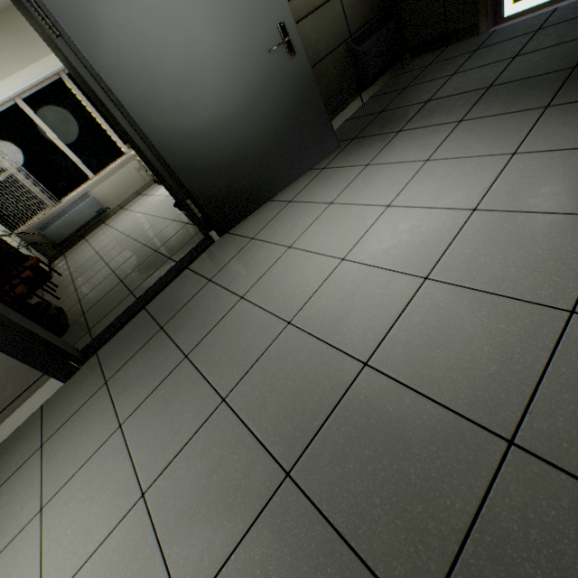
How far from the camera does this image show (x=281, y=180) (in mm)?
2711

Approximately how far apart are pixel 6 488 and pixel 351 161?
3333 mm

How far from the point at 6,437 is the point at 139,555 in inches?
72.0

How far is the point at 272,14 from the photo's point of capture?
2139mm

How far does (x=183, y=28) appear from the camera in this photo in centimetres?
196

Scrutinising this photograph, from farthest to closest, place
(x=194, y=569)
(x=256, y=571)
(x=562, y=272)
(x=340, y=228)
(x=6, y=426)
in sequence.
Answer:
(x=6, y=426), (x=340, y=228), (x=562, y=272), (x=194, y=569), (x=256, y=571)

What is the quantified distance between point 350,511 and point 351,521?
2 cm

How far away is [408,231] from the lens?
1602mm

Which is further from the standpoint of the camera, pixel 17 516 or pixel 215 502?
pixel 17 516

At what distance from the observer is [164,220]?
4117 mm

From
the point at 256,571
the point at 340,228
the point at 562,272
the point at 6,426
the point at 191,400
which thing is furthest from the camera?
the point at 6,426

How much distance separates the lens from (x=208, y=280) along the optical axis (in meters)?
2.31

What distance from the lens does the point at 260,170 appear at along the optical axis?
2588 millimetres

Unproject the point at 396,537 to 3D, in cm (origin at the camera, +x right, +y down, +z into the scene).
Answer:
(30, 68, 79)

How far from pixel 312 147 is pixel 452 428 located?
2538mm

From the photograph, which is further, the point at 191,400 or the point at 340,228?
the point at 340,228

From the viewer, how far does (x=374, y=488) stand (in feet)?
2.93

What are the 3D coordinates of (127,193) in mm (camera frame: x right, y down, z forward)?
(-3626, -2143, 6500)

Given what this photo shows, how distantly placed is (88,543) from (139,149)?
2.40 m

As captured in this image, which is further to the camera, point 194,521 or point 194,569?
point 194,521

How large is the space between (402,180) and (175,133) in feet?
5.59

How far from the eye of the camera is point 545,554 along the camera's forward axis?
662 mm

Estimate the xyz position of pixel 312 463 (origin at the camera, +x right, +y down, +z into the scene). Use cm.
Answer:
(8, 62, 102)
